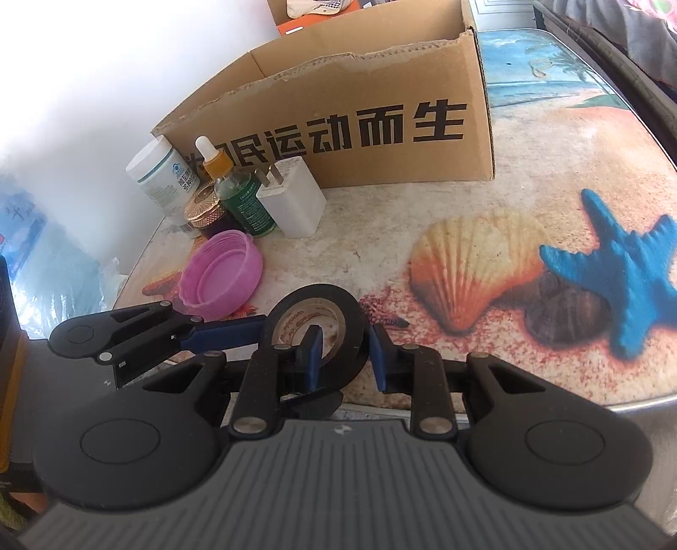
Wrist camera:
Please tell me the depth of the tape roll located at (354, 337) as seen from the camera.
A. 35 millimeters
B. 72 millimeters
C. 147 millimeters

C.

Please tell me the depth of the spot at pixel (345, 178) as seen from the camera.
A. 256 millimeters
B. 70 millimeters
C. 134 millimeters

A.

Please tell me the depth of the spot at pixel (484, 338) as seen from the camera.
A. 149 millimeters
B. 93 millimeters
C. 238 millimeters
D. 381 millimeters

A.

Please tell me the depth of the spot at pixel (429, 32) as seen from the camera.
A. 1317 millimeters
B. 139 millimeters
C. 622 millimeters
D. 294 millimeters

D.

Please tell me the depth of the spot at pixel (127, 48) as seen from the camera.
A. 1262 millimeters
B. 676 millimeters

B.

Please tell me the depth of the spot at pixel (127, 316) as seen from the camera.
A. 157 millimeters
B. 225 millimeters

A.

